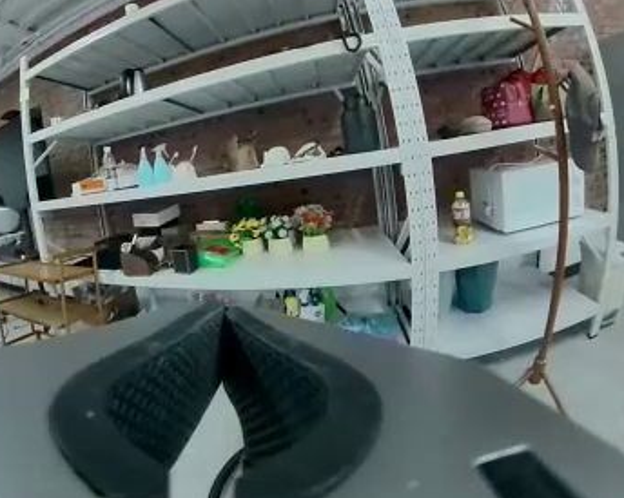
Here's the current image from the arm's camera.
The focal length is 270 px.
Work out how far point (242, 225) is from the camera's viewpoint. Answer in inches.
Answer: About 52.5 in.
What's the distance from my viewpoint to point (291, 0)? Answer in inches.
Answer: 40.4 in, roughly.
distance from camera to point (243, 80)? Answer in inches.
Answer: About 39.6 in from the camera.
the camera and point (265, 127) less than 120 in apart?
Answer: Yes
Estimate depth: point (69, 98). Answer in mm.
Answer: Roughly 1467 mm from the viewpoint.
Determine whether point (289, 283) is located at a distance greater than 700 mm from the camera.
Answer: Yes
